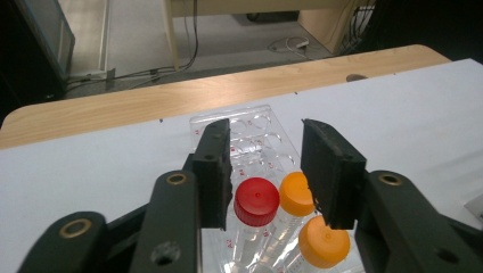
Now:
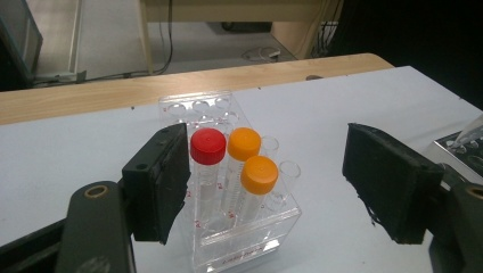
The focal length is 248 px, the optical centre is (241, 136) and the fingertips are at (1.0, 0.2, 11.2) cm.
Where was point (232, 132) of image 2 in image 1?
[284, 180]
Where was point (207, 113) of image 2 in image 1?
[245, 134]
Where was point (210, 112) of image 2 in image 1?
[247, 133]
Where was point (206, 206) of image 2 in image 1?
[247, 256]
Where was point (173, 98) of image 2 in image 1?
[205, 116]
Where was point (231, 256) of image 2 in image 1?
out of view
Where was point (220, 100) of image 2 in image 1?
[258, 117]
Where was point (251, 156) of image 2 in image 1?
[307, 213]
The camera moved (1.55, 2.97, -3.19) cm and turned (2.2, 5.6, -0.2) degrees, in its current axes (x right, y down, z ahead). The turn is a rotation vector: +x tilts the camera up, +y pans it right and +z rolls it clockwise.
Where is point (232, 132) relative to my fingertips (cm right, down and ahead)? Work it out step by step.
Match in image 1: (284, 180)
Lens distortion: small
With the camera's turn undone = (284, 180) rotated by (-2.2, -5.6, 0.2) degrees = (259, 189)
Shift in y = 189 - 132 = 57 px
Pixels from centre = 189 - 136 = 53 px
Depth = (focal length * move down - pixels from centre * move ahead) / shift = (248 * 2.97 - 53 * (-3.19)) / 57 = (736.56 - (-169.07)) / 57 = 905.63 / 57 = 15.9 cm
Right of the camera = (x - centre x) * depth / focal length = (232 - 241) * 15.9 / 248 = -0.6 cm
Down from the camera = (y - centre y) * depth / focal length = (132 - 136) * 15.9 / 248 = -0.3 cm
Offset = (right, down, depth) - fingertips = (-0.6, -0.3, 15.9) - (1.0, 0.2, 11.2) = (-1.6, -0.5, 4.7) cm
Between the fingers? no
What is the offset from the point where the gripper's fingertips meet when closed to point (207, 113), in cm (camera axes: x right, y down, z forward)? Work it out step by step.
Match in image 1: (245, 134)
Lens distortion: small
With the camera's turn undone = (245, 134) rotated by (-2.2, -5.6, 0.2) degrees = (221, 144)
Shift in y = 144 - 113 = 31 px
Pixels from centre = 144 - 136 = 8 px
Depth = (focal length * move down - pixels from centre * move ahead) / shift = (248 * 2.97 - 8 * (-3.19)) / 31 = (736.56 - (-25.52)) / 31 = 762.08 / 31 = 24.6 cm
Right of the camera = (x - centre x) * depth / focal length = (207 - 241) * 24.6 / 248 = -3.4 cm
Down from the camera = (y - centre y) * depth / focal length = (113 - 136) * 24.6 / 248 = -2.3 cm
Offset = (right, down, depth) - fingertips = (-3.4, -2.3, 24.6) - (1.0, 0.2, 11.2) = (-4.4, -2.5, 13.4) cm
Between the fingers? no
